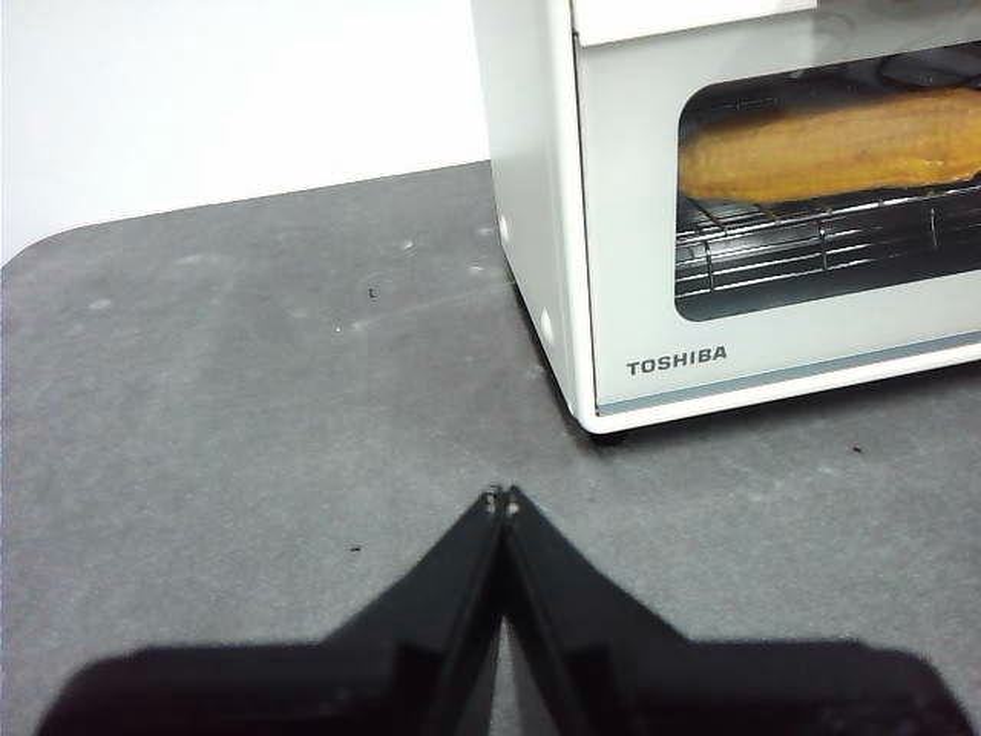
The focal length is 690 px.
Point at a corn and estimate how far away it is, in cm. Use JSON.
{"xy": [911, 138], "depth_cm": 25.5}
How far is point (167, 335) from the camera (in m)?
0.464
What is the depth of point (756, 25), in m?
0.210
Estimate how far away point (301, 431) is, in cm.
35.5
